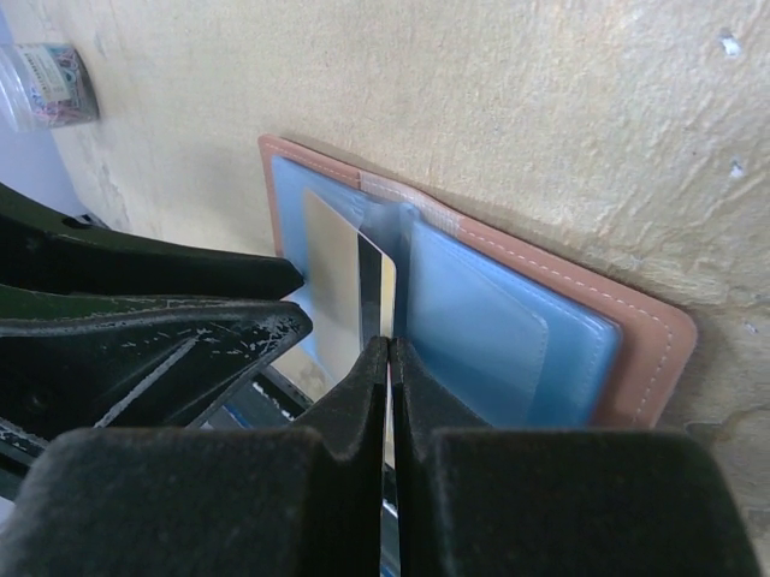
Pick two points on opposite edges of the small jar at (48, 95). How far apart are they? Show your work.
True size ≈ 5.8 cm
Edges: (46, 44), (50, 128)
Apparent size = sqrt((50 - 46)^2 + (128 - 44)^2) = 84 px
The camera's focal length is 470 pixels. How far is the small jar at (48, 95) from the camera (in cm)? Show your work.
Distance from the camera = focal length * true size / apparent size = 470 * 5.8 / 84 = 32.5 cm
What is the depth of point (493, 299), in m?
0.119
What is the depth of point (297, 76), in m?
0.159
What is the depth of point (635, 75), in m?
0.084
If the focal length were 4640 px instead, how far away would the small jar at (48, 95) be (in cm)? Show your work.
Distance from the camera = focal length * true size / apparent size = 4640 * 5.8 / 84 = 320.4 cm
